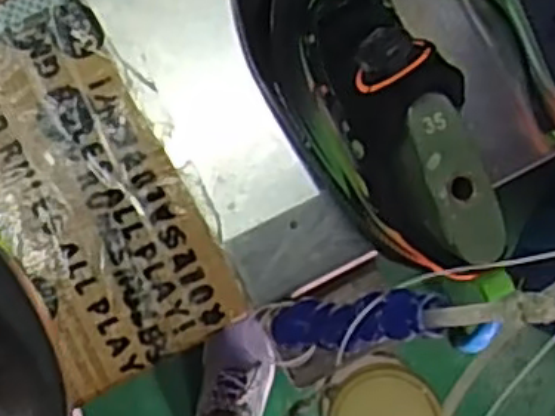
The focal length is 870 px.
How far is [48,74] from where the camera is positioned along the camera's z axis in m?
0.518

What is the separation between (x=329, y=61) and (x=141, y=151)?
13.1cm

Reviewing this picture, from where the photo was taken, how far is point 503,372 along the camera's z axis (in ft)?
4.207

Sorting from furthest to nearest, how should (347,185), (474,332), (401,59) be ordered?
(474,332) → (347,185) → (401,59)

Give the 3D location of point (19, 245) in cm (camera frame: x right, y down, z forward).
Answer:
(-15.1, 2.1, 51.5)

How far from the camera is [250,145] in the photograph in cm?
72.2

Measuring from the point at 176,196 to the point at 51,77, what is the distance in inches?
4.04

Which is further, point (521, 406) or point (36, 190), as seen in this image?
point (521, 406)

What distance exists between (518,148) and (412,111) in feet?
0.561

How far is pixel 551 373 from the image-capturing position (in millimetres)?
1314

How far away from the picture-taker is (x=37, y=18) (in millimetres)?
516

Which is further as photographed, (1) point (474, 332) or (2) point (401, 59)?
(1) point (474, 332)

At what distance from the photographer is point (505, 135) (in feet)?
1.825

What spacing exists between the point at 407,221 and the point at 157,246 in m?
0.155

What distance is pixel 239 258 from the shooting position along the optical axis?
524 mm

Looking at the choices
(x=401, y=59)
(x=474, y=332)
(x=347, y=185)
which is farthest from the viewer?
(x=474, y=332)

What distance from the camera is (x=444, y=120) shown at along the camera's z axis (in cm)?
41.2

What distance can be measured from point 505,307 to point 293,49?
0.191m

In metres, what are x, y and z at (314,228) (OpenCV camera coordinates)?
(0.022, 0.012, 0.532)

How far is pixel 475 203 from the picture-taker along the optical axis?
420 millimetres

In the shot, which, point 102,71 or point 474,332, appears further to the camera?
point 474,332

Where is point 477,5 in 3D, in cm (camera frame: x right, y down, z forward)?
(12.5, -12.7, 53.9)
